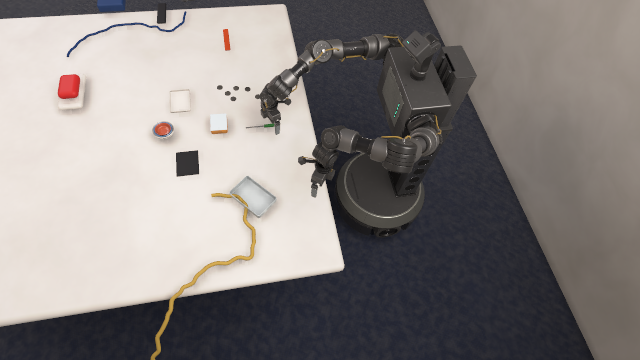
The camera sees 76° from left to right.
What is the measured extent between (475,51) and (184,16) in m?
2.11

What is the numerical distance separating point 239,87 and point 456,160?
1.67 m

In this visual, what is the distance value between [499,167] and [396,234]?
0.97 metres

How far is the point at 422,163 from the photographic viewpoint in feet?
7.21

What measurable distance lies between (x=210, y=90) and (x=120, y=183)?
0.65m

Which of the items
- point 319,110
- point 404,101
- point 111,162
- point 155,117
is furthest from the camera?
point 319,110

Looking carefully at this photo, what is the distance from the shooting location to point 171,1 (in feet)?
11.78

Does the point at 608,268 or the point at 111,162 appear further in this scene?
the point at 608,268

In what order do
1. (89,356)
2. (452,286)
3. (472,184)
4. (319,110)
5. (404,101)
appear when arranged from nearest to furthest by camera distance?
(404,101) → (89,356) → (452,286) → (472,184) → (319,110)

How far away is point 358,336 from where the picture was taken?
2.31 m

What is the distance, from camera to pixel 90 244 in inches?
65.76

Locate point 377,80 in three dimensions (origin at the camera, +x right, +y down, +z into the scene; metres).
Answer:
(0.462, -0.799, 3.313)

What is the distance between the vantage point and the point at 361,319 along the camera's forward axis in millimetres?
2360

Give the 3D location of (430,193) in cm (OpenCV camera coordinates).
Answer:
(75.6, 9.2, 282.0)

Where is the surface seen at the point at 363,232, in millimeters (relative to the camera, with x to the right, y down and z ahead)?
(269, 324, 2549)

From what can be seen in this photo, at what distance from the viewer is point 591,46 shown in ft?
6.94

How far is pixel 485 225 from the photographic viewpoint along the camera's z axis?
2.73m

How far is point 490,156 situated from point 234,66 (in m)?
1.94

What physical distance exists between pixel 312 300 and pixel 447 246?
36.67 inches

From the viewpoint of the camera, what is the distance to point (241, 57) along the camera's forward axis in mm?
2261

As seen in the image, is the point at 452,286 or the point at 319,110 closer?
the point at 452,286

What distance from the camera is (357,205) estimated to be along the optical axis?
8.011 feet

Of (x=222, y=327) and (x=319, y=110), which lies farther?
(x=319, y=110)
